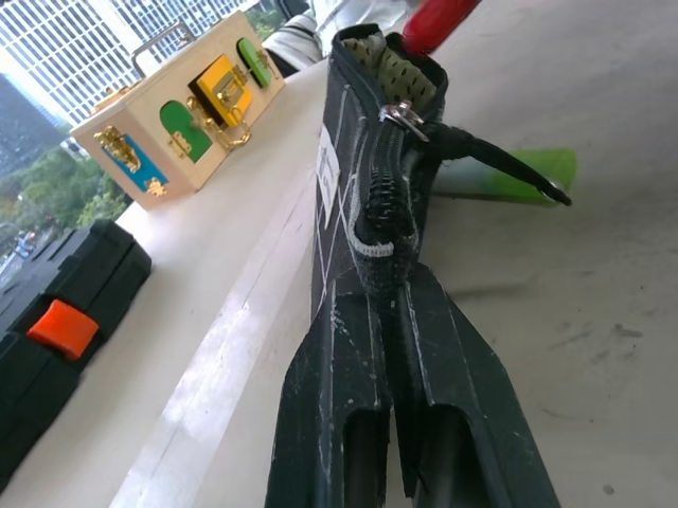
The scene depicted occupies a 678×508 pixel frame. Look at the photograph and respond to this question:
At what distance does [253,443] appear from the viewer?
17.4 centimetres

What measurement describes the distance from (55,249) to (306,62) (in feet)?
2.028

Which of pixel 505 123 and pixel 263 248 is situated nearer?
pixel 505 123

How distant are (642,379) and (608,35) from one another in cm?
24.7

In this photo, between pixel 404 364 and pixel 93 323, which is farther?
pixel 93 323

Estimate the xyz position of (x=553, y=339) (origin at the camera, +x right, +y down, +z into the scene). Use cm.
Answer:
(7.0, 2.7, 14.2)

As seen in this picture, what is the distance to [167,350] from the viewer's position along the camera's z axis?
26.2 centimetres

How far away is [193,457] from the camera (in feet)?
0.609

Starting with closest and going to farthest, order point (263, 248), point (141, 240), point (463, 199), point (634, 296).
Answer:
point (634, 296), point (463, 199), point (263, 248), point (141, 240)

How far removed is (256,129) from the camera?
518 mm

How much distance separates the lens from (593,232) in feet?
0.539

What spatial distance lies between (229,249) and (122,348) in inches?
4.02

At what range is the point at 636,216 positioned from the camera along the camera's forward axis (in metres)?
0.160

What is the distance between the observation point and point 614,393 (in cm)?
12.1

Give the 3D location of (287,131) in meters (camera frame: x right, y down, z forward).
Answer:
(-0.061, -0.139, 0.455)

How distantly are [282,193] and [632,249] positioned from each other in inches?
10.05

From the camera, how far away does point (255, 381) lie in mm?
201

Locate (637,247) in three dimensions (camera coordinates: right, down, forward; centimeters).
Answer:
(10.4, -0.5, 15.0)

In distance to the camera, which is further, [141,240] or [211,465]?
[141,240]

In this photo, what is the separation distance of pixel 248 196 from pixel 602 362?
31.4 cm

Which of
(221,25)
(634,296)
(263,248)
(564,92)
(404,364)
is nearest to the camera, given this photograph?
(404,364)

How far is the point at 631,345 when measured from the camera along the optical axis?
12.8cm

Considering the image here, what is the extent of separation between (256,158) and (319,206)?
11.70 inches
